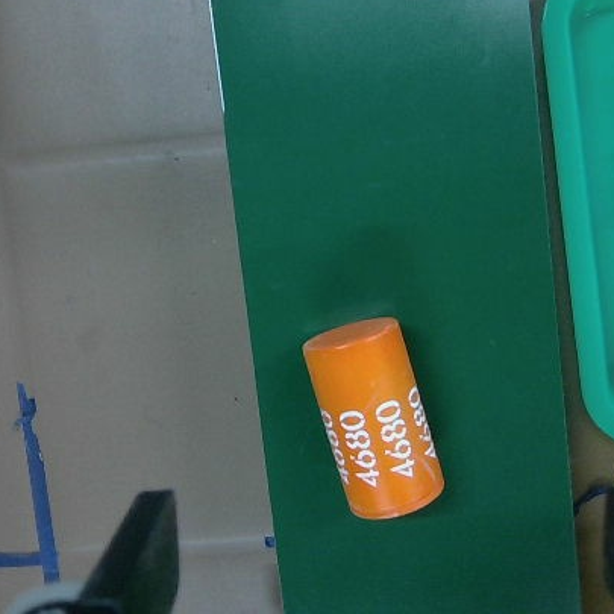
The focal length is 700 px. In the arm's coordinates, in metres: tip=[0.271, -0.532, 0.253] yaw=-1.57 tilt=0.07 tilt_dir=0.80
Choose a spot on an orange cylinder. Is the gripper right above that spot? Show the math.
Orange cylinder: pixel (370, 405)
Where the gripper would land: (381, 366)
Error right in the image ~ -0.005 m
Error up in the image ~ -0.017 m
Image right, in the arm's axes = (cos(yaw), sin(yaw)) = (cos(-1.57), sin(-1.57)) = (0.001, -1.000)
Image up, in the arm's axes = (-sin(yaw), cos(yaw)) = (1.000, 0.001)
Move = error right * image right + error up * image up = -0.005 * (0.001, -1.000) + (-0.017) * (1.000, 0.001) = (-0.017, 0.005) m
Target = tip + move = (0.271, -0.532) + (-0.017, 0.005) = (0.254, -0.527) m
Distance to move = sqrt((-0.017)**2 + 0.005**2) = 0.018 m
Lined up (within 0.02 m)? 0.018 < 0.02, so yes
